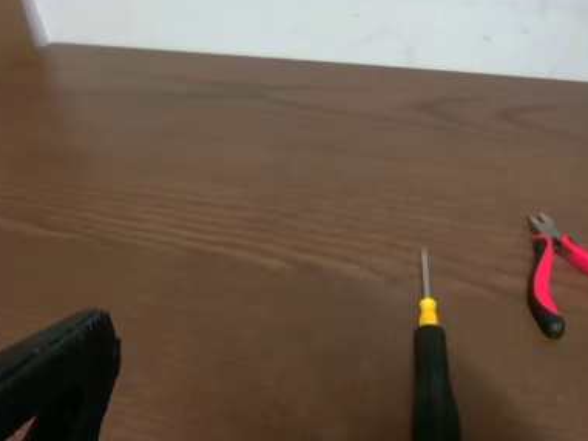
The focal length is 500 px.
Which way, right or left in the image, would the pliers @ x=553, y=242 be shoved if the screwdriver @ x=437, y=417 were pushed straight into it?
right

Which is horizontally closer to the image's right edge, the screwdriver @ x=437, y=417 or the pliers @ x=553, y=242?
the pliers

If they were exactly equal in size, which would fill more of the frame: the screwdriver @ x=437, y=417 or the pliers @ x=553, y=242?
the screwdriver

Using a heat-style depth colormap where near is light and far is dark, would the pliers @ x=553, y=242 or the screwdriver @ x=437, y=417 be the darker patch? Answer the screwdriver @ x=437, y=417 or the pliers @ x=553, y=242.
the pliers

